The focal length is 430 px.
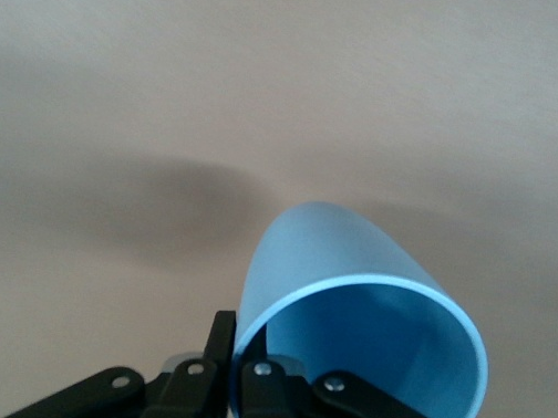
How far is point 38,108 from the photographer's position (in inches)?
11.28

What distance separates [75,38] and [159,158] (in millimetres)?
96

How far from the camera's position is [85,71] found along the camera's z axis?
0.921 ft

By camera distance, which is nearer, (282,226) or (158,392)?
(158,392)

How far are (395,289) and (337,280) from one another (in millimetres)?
84

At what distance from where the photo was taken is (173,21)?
0.275 metres

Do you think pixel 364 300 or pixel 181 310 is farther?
pixel 181 310

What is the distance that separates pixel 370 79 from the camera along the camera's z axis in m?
0.293

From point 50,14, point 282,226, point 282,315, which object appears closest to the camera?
point 282,226

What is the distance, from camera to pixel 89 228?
1.030 feet

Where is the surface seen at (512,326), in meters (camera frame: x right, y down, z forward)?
(0.190, 0.096, 0.357)

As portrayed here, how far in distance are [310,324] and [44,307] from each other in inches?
9.14

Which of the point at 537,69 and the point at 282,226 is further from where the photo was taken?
the point at 537,69

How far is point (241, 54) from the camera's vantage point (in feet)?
0.930

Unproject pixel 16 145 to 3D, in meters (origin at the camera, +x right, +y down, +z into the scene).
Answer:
(-0.185, -0.045, 0.293)

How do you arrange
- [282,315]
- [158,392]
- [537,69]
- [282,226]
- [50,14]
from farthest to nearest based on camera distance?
[537,69], [50,14], [282,315], [282,226], [158,392]

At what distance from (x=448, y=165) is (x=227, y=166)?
0.527ft

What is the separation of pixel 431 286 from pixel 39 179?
0.285 m

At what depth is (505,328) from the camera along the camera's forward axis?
357 mm

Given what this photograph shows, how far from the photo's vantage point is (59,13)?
26.9cm

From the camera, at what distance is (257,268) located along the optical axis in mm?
161

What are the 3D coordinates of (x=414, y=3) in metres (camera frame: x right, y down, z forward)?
(0.090, -0.136, 0.280)

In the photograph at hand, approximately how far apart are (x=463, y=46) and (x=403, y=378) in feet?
0.752
